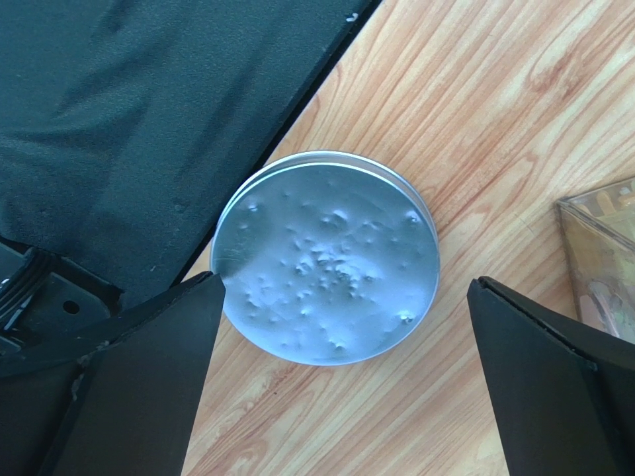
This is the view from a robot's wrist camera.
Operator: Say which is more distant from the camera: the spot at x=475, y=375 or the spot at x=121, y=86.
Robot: spot at x=475, y=375
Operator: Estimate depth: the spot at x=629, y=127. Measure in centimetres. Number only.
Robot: 14.3
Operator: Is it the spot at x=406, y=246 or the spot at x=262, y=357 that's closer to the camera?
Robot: spot at x=406, y=246
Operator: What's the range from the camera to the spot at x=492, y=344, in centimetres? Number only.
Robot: 12.1
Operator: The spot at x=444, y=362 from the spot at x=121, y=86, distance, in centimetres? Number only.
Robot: 16.6
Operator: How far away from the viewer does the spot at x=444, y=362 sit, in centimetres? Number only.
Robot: 18.7
